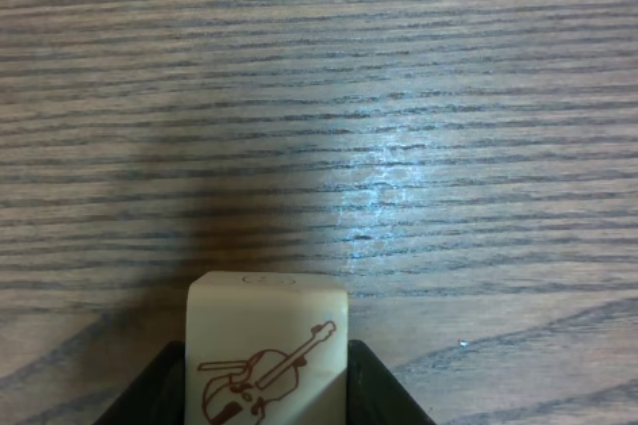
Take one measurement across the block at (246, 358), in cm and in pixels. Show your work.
True span ≈ 3.0 cm
Edge pixels: (185, 358), (345, 360)
Span in the image = sqrt((345 - 185)^2 + (360 - 358)^2) = 160 px
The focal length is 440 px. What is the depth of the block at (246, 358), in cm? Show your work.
Distance = focal length * true span / span in the image = 440 * 3.0 / 160 = 8.2 cm
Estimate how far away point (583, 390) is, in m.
0.106
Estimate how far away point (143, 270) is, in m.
0.113
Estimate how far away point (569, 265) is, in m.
0.107
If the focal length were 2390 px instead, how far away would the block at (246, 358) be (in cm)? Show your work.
Distance = focal length * true span / span in the image = 2390 * 3.0 / 160 = 44.8 cm
